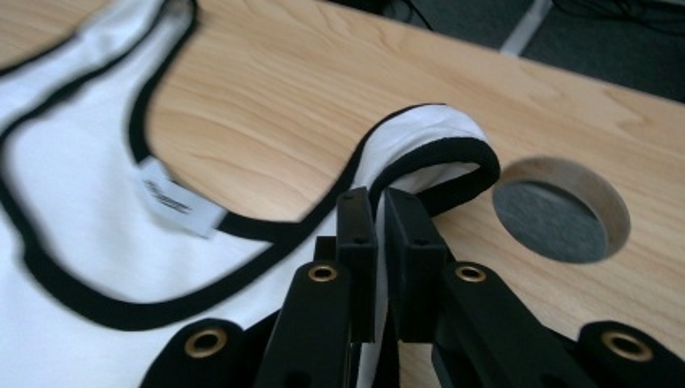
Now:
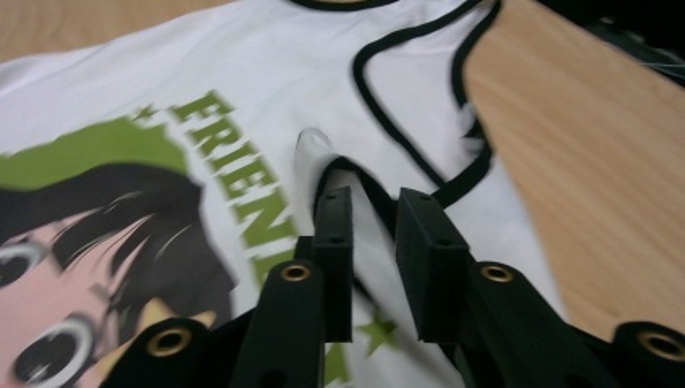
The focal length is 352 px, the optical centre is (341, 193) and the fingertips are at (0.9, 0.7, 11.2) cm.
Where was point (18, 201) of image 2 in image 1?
out of view
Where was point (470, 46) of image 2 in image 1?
[165, 68]
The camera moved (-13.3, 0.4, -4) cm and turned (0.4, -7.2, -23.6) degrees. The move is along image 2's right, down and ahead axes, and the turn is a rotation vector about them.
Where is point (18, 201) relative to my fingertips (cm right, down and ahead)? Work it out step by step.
Match in image 1: out of view, so can't triangulate
Depth: about 15.7 cm
Right of the camera: about -14.6 cm
Down from the camera: about 0.4 cm
Offset = (right, down, depth) - fingertips = (-14.6, 0.4, 15.7) - (0.9, 0.7, 11.2) = (-15.5, -0.3, 4.5) cm
Between the fingers? no
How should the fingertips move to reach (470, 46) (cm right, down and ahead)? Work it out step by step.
Match in image 1: (165, 68)
Lens distortion: small
Without the rotation = (165, 68) rotated by (-0.4, 7.2, 23.6) degrees = (276, 27)
Parallax in x = 276 - 470 = -194 px
Pixels from centre = 276 - 341 = -65 px
Depth = (focal length * move right - pixels from centre * move ahead) / parallax = (352 * (-13.3) - (-65) * (-4)) / (-194) = (-4681.6 - 260) / (-194) = -4941.6 / (-194) = 25.5 cm
Right of the camera = (x - centre x) * depth / focal length = (470 - 341) * 25.5 / 352 = 9.3 cm
Down from the camera = (y - centre y) * depth / focal length = (46 - 193) * 25.5 / 352 = -10.6 cm
Offset = (right, down, depth) - fingertips = (9.3, -10.6, 25.5) - (0.9, 0.7, 11.2) = (8.4, -11.3, 14.3) cm
Between the fingers? no
